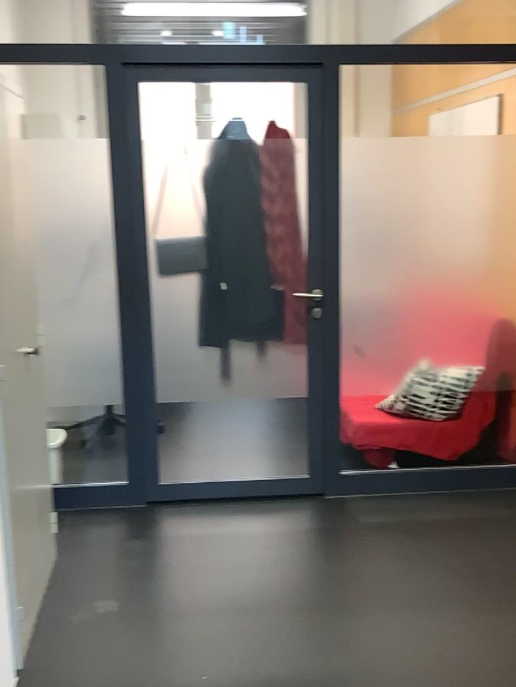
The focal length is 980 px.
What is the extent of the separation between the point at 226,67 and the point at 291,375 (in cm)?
147

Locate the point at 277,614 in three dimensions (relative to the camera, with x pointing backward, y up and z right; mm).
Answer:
(-3508, -988, 70)

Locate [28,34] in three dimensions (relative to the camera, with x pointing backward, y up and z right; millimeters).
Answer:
(-4759, 1449, -1078)

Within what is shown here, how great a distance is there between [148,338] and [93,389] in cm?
38

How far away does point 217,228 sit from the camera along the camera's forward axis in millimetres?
4714

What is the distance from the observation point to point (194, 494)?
483 cm

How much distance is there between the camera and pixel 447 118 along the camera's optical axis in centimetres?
473

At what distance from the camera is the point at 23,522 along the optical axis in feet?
10.9

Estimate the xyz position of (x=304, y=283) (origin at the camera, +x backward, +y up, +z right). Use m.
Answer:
(-4.78, 0.29, 0.23)

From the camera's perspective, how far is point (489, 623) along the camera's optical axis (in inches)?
133

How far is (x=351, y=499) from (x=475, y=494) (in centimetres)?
63

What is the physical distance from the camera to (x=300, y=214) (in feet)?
15.5

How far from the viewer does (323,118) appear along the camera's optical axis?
4666 millimetres

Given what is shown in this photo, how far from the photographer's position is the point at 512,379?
16.2 ft

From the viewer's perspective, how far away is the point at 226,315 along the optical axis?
4.78 meters
